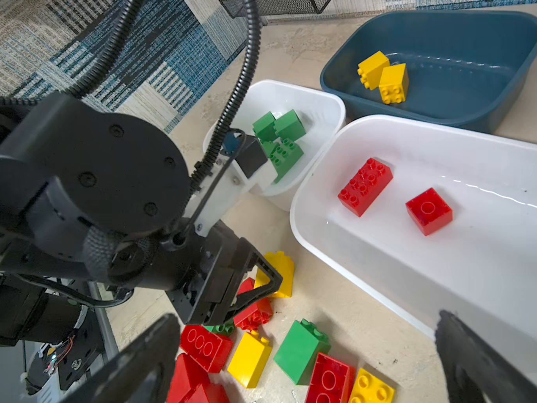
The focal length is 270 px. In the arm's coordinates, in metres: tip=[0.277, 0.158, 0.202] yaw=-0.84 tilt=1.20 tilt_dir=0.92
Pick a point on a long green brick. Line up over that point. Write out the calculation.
Long green brick: at (306, 342)
Going straight down, the gripper lands at: (399, 378)
Error right in the image ~ -0.074 m
Error up in the image ~ 0.026 m
Image right, in the arm's axes = (cos(yaw), sin(yaw)) = (cos(-0.84), sin(-0.84)) = (0.667, -0.745)
Image up, in the arm's axes = (-sin(yaw), cos(yaw)) = (0.745, 0.667)
Move = error right * image right + error up * image up = -0.074 * (0.667, -0.745) + 0.026 * (0.745, 0.667) = (-0.030, 0.072) m
New position = tip + move = (0.277, 0.158) + (-0.030, 0.072) = (0.247, 0.230) m
Distance to move = sqrt((-0.030)**2 + 0.072**2) = 0.078 m
Lined up to begin with (within 0.02 m)? 0.078 >= 0.02, so no
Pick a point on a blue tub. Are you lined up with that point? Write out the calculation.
Blue tub: at (468, 54)
Going straight down, the gripper lands at: (399, 378)
Error right in the image ~ 0.171 m
Error up in the image ~ 0.325 m
Image right, in the arm's axes = (cos(yaw), sin(yaw)) = (cos(-0.84), sin(-0.84)) = (0.667, -0.745)
Image up, in the arm's axes = (-sin(yaw), cos(yaw)) = (0.745, 0.667)
Move = error right * image right + error up * image up = 0.171 * (0.667, -0.745) + 0.325 * (0.745, 0.667) = (0.356, 0.089) m
New position = tip + move = (0.277, 0.158) + (0.356, 0.089) = (0.633, 0.247) m
Distance to move = sqrt(0.356**2 + 0.089**2) = 0.367 m
Lined up (within 0.02 m)? 0.367 >= 0.02, so no
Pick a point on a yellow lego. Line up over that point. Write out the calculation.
Yellow lego: at (246, 368)
Going straight down, the gripper lands at: (399, 378)
Error right in the image ~ -0.151 m
Error up in the image ~ 0.013 m
Image right, in the arm's axes = (cos(yaw), sin(yaw)) = (cos(-0.84), sin(-0.84)) = (0.667, -0.745)
Image up, in the arm's axes = (-sin(yaw), cos(yaw)) = (0.745, 0.667)
Move = error right * image right + error up * image up = -0.151 * (0.667, -0.745) + 0.013 * (0.745, 0.667) = (-0.091, 0.121) m
New position = tip + move = (0.277, 0.158) + (-0.091, 0.121) = (0.186, 0.279) m
Distance to move = sqrt((-0.091)**2 + 0.121**2) = 0.151 m
Lined up to begin with (within 0.02 m)? 0.151 >= 0.02, so no
